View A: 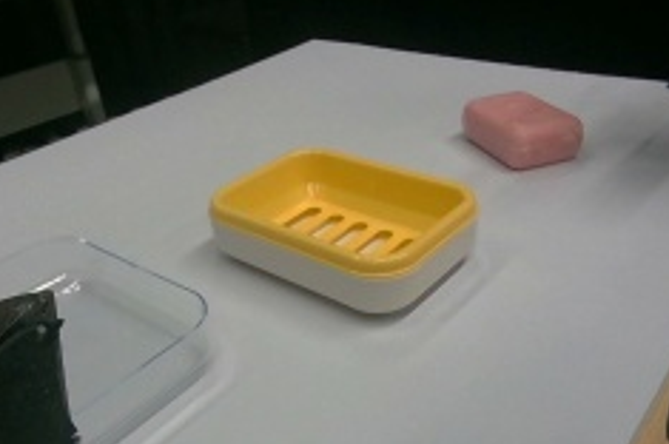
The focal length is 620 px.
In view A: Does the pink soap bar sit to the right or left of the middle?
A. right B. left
A.
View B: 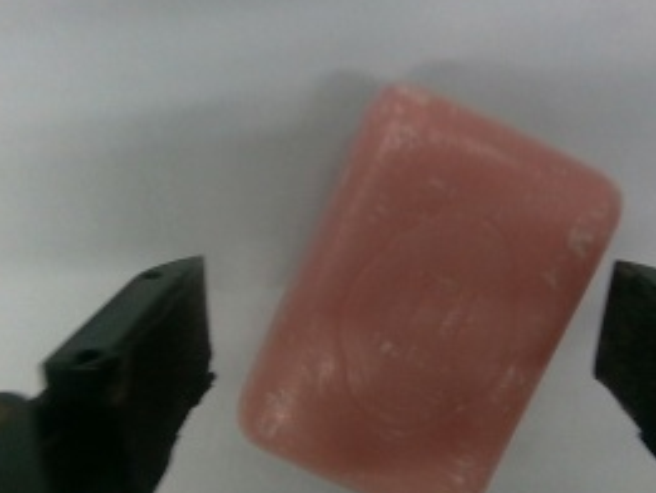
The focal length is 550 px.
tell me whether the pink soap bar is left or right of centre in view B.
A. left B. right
B.
